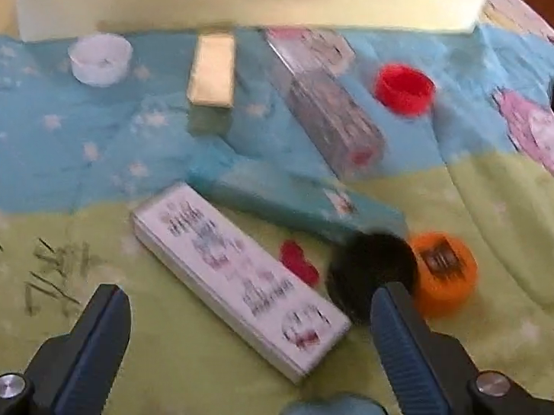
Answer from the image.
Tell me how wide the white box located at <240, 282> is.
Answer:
It's about 2.6 cm across.
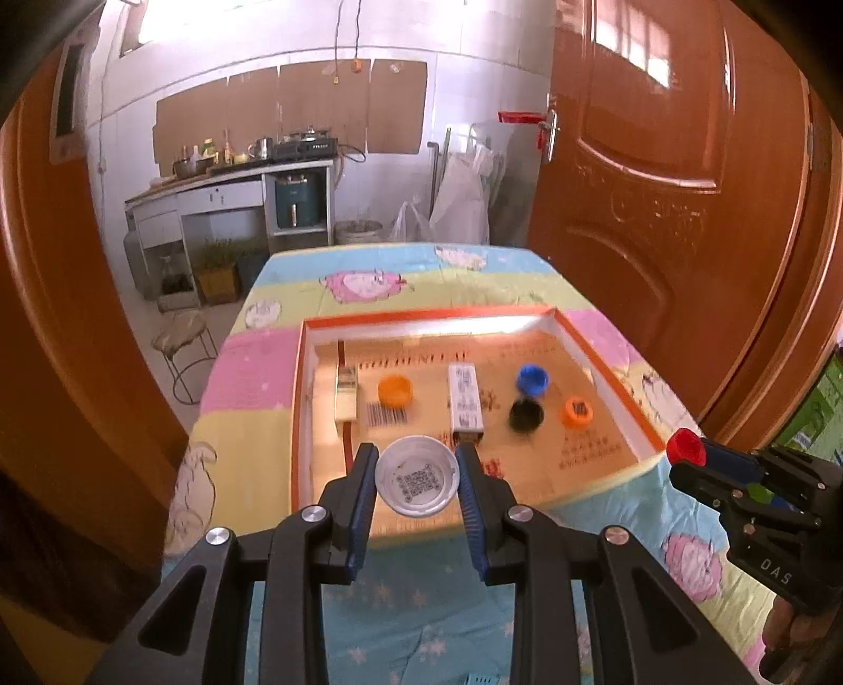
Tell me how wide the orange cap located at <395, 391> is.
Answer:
It's about 3.0 cm across.
